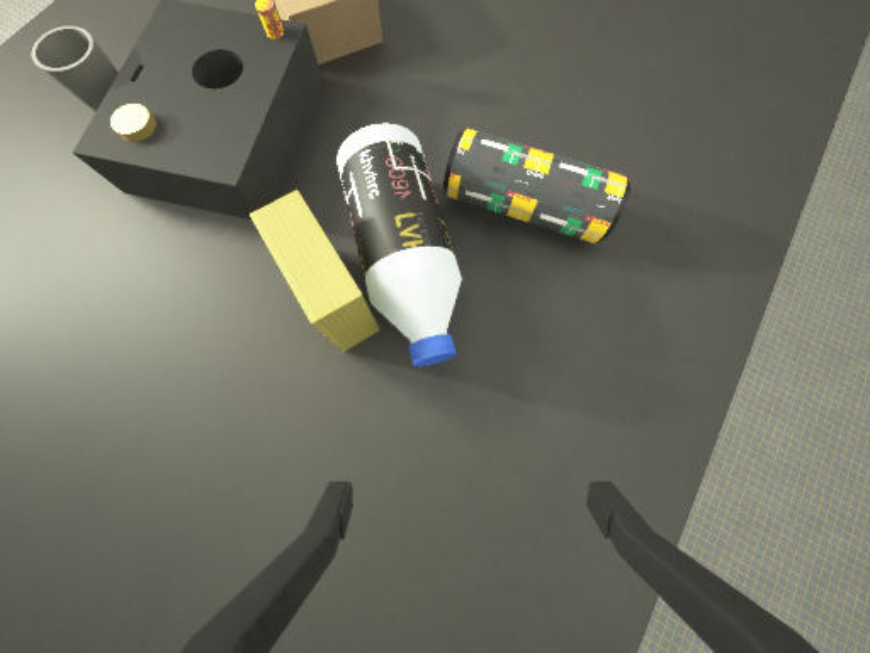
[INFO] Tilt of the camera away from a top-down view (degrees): 16
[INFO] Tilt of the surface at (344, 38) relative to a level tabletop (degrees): 90
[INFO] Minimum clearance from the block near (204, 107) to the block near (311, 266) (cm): 5
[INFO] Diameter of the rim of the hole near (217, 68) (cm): 4
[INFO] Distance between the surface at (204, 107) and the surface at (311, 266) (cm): 18
